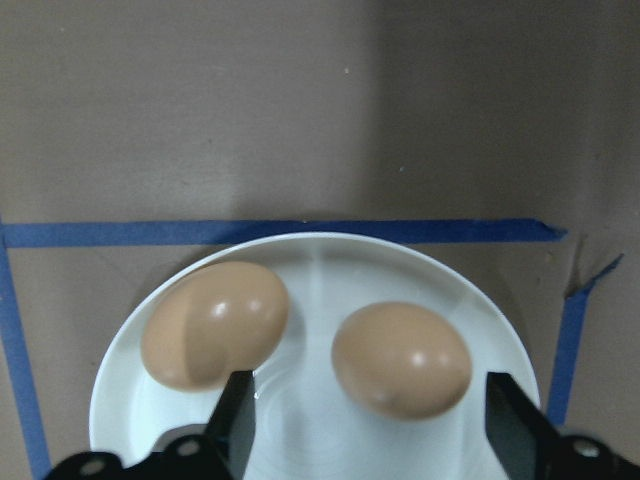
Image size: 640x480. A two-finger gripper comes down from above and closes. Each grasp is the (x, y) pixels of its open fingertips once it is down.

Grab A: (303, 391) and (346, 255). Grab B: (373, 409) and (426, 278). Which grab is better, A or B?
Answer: B

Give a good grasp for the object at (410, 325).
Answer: [[296, 335], [496, 364]]

